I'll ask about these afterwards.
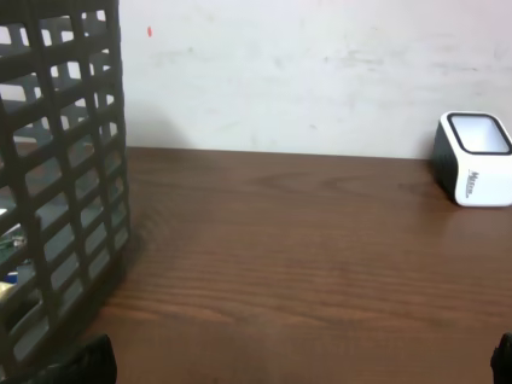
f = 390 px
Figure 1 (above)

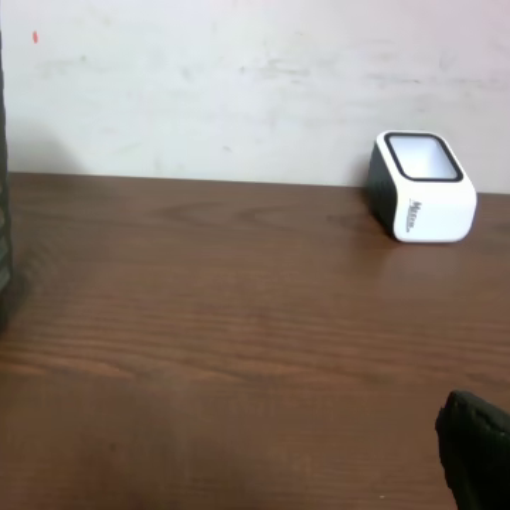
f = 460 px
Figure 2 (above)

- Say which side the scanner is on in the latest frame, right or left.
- Right.
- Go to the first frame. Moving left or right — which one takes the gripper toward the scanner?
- Right.
